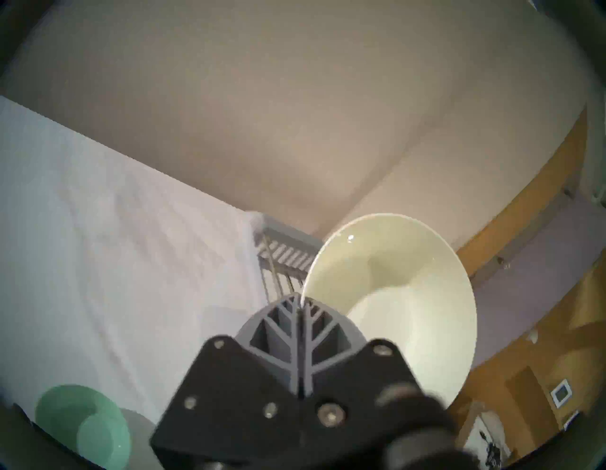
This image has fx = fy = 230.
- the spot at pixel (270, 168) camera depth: 106.9cm
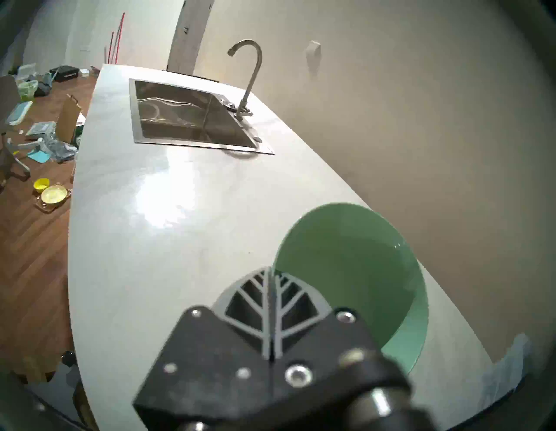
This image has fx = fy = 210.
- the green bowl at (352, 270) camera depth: 17.4cm
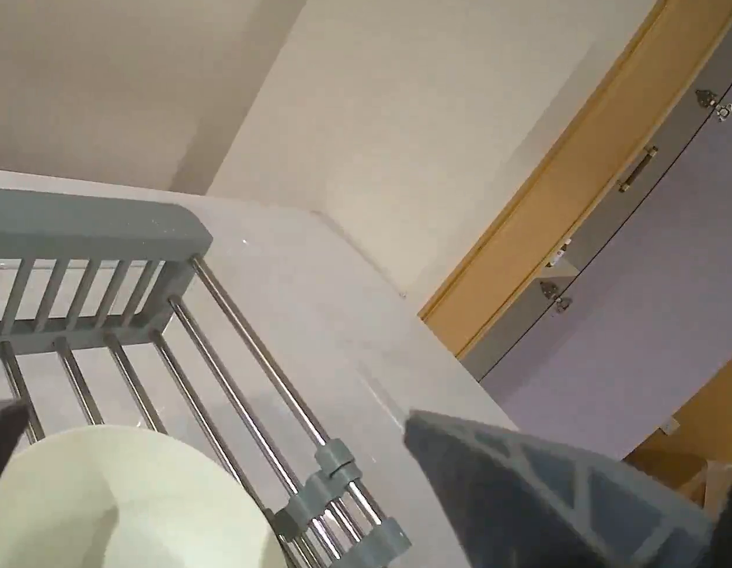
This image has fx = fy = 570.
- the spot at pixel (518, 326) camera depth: 185.3cm
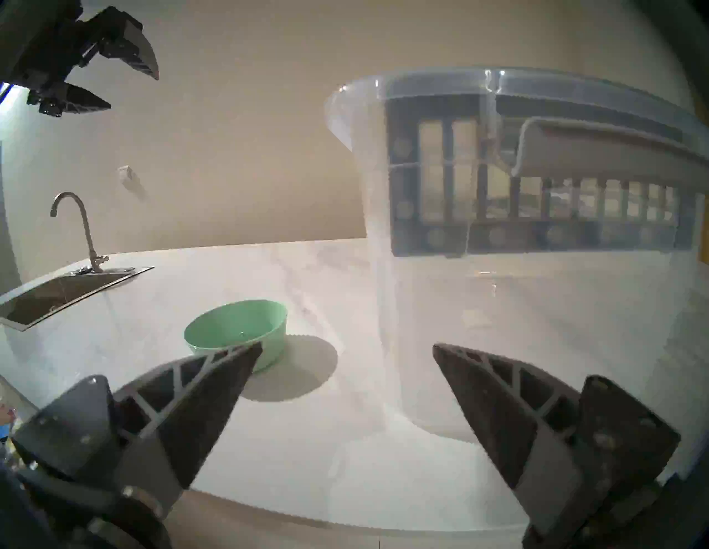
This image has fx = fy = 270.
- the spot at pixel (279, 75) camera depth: 103.9cm
